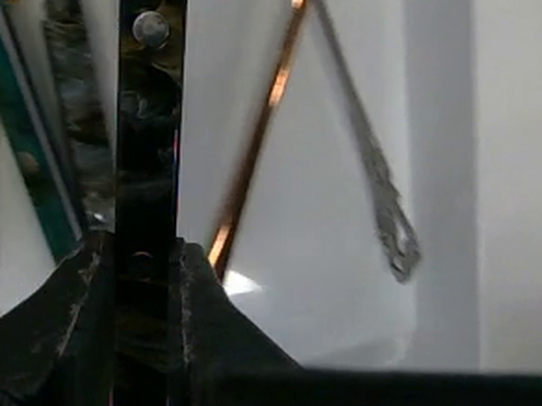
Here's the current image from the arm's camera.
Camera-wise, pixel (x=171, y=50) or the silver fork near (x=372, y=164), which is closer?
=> pixel (x=171, y=50)
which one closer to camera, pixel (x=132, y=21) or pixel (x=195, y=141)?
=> pixel (x=132, y=21)
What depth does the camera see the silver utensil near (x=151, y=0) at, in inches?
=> 4.9
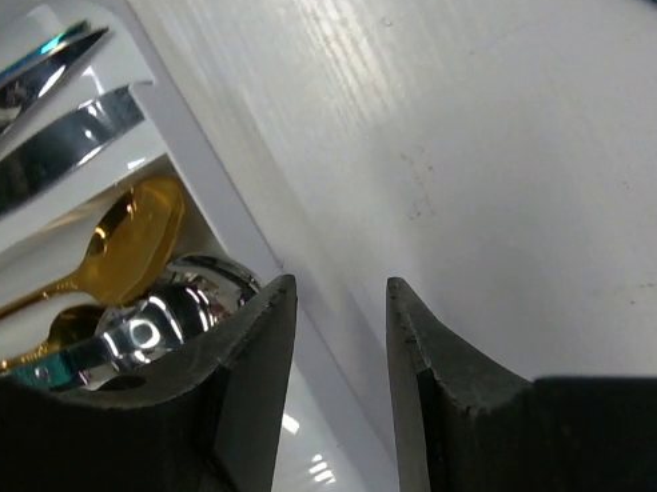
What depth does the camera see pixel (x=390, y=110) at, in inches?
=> 7.7
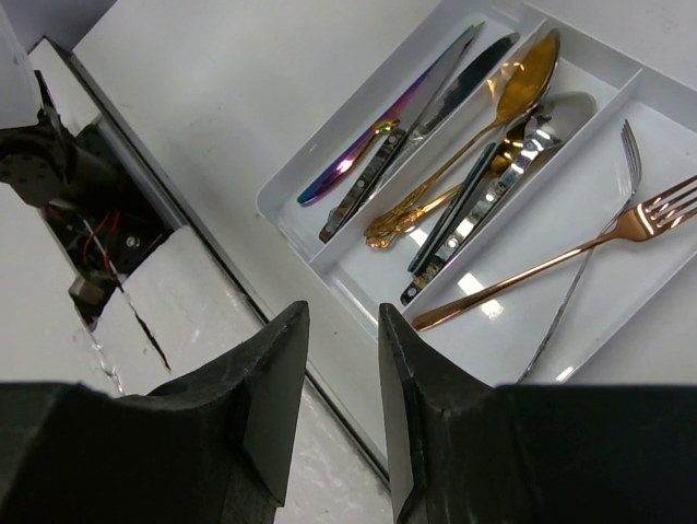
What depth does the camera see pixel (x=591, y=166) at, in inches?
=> 12.1
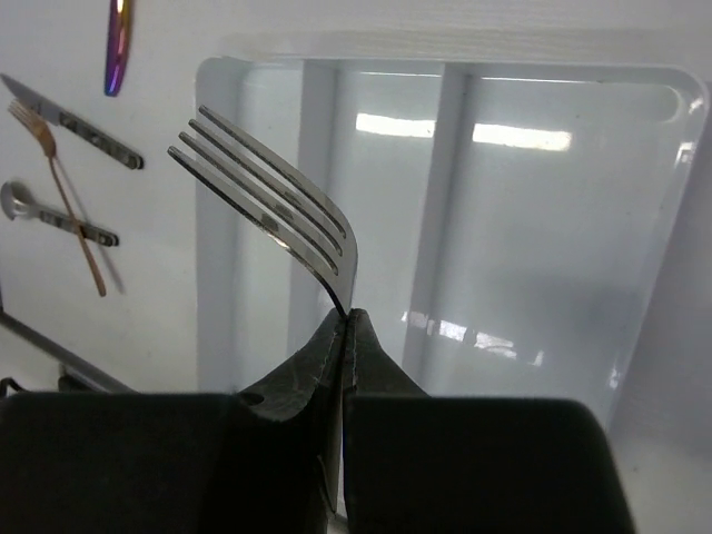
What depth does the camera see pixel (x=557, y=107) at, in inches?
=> 8.1
